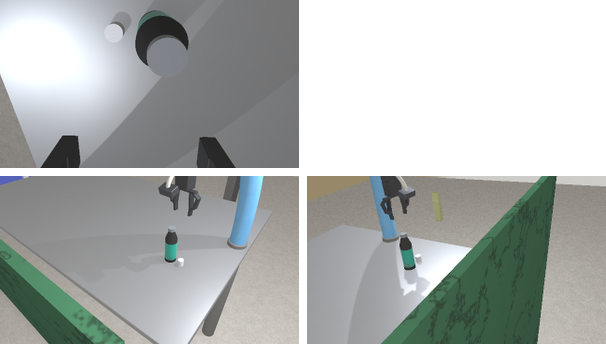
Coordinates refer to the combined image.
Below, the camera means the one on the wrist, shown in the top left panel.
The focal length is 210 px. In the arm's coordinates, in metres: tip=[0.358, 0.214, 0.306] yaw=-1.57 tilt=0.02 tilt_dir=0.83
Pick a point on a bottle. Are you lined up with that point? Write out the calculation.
Bottle: at (164, 47)
Going straight down, the gripper lands at: (141, 50)
Error right in the image: about 0.018 m
Error up in the image: about 0.041 m
Image right, in the arm's axes = (cos(yaw), sin(yaw)) = (cos(-1.57), sin(-1.57)) = (0.001, -1.000)
Image up, in the arm's axes = (-sin(yaw), cos(yaw)) = (1.000, 0.001)
Move = error right * image right + error up * image up = 0.018 * (0.001, -1.000) + 0.041 * (1.000, 0.001) = (0.041, -0.018) m
New position = tip + move = (0.358, 0.214) + (0.041, -0.018) = (0.399, 0.196) m
Distance to move = sqrt(0.041^2 + (-0.018)^2) = 0.045 m
Lined up (within 0.02 m)? 0.045 >= 0.02, so no
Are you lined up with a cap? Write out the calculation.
Cap: at (114, 31)
Going straight down, the gripper lands at: (141, 50)
Error right in the image: about -0.036 m
Error up in the image: about 0.032 m
Image right, in the arm's axes = (cos(yaw), sin(yaw)) = (cos(-1.57), sin(-1.57)) = (0.001, -1.000)
Image up, in the arm's axes = (-sin(yaw), cos(yaw)) = (1.000, 0.001)
Move = error right * image right + error up * image up = -0.036 * (0.001, -1.000) + 0.032 * (1.000, 0.001) = (0.032, 0.036) m
New position = tip + move = (0.358, 0.214) + (0.032, 0.036) = (0.390, 0.250) m
Distance to move = sqrt(0.032^2 + 0.036^2) = 0.048 m
Lined up (within 0.02 m)? 0.048 >= 0.02, so no
